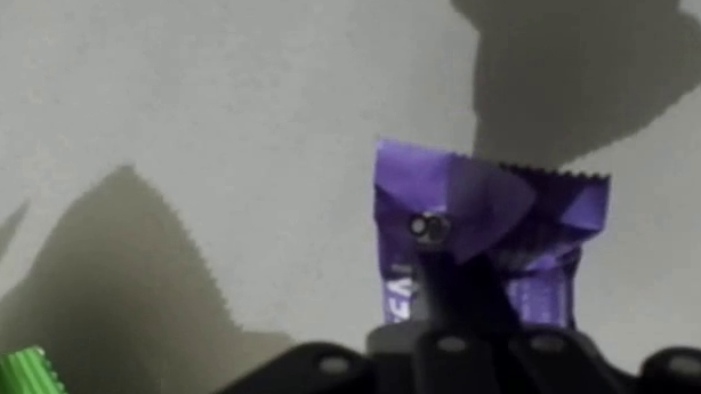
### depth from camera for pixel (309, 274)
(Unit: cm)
21.4 cm, roughly.

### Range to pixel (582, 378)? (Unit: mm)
About 121 mm from the camera.

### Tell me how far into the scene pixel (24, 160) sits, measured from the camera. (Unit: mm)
The camera is 191 mm from pixel (24, 160).

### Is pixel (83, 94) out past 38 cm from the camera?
nope

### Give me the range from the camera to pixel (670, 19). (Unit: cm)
It's about 20.6 cm away.

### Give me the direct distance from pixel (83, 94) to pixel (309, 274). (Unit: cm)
Just about 7.1 cm.

